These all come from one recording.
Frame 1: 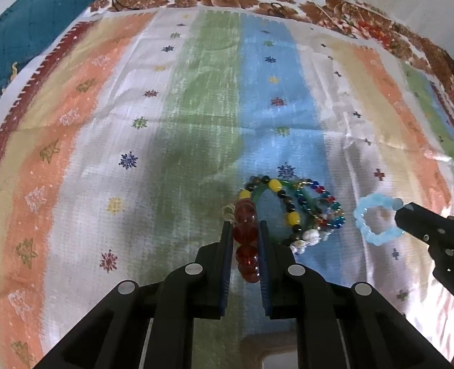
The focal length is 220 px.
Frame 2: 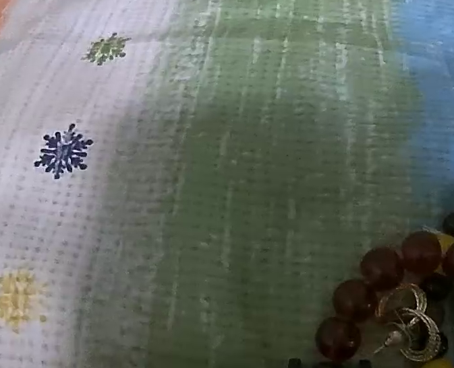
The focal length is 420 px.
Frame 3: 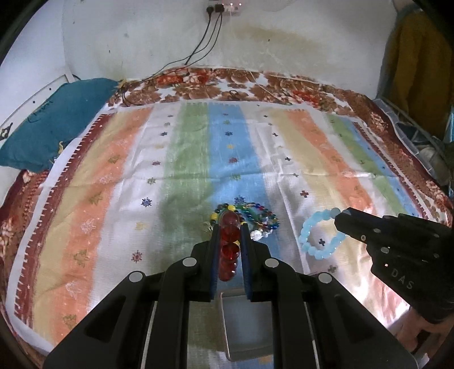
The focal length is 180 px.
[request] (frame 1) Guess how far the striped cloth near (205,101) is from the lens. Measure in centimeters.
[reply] The striped cloth near (205,101) sits about 29.0 centimetres away.
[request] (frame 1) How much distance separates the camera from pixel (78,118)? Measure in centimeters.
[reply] I'd estimate 25.6 centimetres.
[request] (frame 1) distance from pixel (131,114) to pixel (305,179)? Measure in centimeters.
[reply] ~24.2 centimetres
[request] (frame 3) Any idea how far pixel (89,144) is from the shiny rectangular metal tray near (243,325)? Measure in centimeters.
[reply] I'd say 64.9 centimetres.
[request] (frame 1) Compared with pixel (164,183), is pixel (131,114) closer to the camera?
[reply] no
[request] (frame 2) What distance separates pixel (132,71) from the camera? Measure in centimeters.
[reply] Its depth is about 17.2 centimetres.
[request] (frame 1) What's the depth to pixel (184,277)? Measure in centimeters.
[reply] 7.3 centimetres.
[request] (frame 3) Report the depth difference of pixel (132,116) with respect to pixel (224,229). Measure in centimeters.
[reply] 42.7 centimetres farther.
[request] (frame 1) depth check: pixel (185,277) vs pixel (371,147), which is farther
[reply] That would be pixel (371,147).
